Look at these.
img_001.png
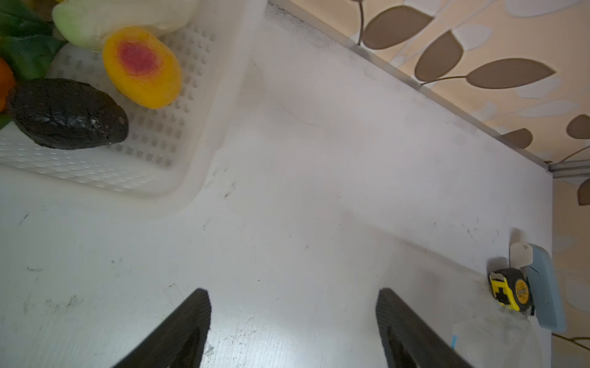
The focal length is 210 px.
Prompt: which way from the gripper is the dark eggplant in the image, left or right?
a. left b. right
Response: a

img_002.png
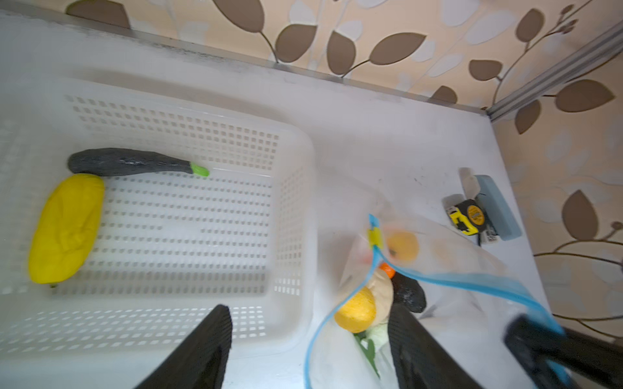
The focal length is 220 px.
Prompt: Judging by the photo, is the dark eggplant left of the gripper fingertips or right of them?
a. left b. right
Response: a

